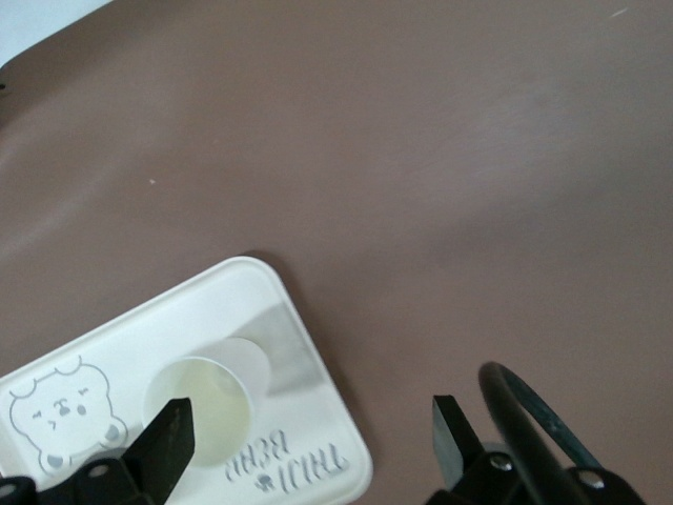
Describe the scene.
A white tray with rounded corners lies on a brown surface, with a cartoon animal and some lettering printed on it. A white cup is on the tray. Black gripper parts reach in from the bottom edge, and a dark curved loop shows at the lower right.
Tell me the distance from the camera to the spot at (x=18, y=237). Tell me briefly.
Depth: 35.4 cm.
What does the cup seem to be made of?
It seems to be made of white plastic.
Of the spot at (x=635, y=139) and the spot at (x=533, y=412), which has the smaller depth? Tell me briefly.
Going with the spot at (x=533, y=412).
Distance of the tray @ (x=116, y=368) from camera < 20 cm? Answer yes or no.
no
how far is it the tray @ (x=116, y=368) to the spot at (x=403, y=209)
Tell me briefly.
About 28.2 cm.
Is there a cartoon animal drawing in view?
Yes, a simple line drawing.
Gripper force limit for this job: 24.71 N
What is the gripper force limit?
24.71 N
